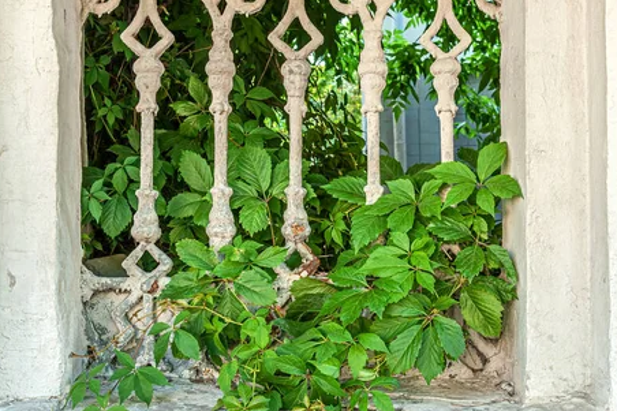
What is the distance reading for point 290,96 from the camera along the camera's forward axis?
281 centimetres

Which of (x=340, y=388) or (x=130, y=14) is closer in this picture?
(x=340, y=388)

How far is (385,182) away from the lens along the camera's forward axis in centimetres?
287

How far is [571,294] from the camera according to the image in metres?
2.61

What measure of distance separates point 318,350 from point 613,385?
794 mm

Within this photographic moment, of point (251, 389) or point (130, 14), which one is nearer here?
point (251, 389)

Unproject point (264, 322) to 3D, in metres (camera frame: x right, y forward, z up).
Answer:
(-0.12, 2.50, -0.32)

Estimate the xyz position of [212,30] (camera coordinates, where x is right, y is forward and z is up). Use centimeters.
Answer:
(-33, 311, 61)

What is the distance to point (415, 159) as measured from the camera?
7.49 m

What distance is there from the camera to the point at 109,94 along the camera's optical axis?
3.16m

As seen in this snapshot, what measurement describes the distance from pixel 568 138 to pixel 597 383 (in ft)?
2.27

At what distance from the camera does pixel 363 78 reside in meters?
2.78

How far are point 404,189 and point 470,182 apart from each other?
0.19 metres

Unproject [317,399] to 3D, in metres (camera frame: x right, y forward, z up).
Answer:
(0.02, 2.47, -0.53)

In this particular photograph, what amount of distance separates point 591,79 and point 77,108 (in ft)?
5.03

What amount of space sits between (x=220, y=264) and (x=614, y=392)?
113 centimetres

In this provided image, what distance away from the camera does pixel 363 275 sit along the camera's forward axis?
257 cm

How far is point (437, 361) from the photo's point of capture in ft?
8.20

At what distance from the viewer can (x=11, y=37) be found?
2563mm

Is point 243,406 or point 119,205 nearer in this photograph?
point 243,406

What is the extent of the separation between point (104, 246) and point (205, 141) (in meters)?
0.52
